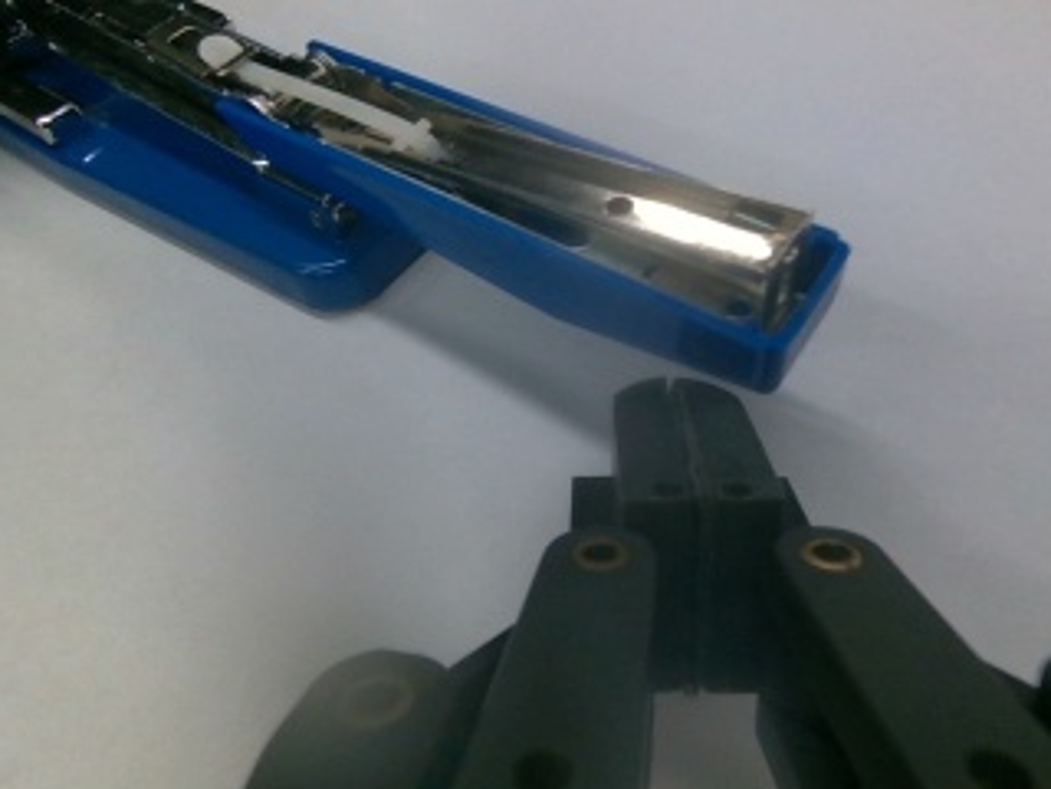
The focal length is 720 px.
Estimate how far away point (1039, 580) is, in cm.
10.9
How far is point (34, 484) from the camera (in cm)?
12.4
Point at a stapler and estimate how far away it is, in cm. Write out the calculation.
Position in the image: (310, 162)
Edges: (317, 311), (400, 72)
Apparent size = √((400 − 317)² + (311 − 72)²) = 253 px
Physical size ≈ 4.8 cm
Distance = focal length × physical size / apparent size = 720 × 4.8 / 253 = 13.7 cm
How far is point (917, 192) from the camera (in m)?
0.158
